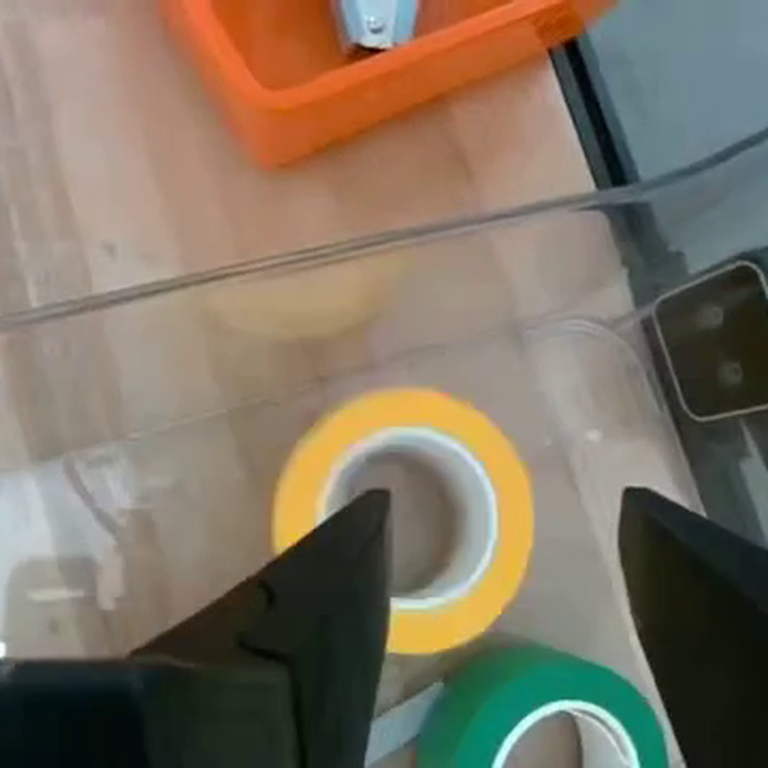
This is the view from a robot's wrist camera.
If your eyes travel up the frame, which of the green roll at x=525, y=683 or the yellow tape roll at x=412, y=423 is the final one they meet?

the yellow tape roll

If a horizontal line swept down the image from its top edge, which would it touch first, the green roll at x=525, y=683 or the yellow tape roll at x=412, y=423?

the yellow tape roll

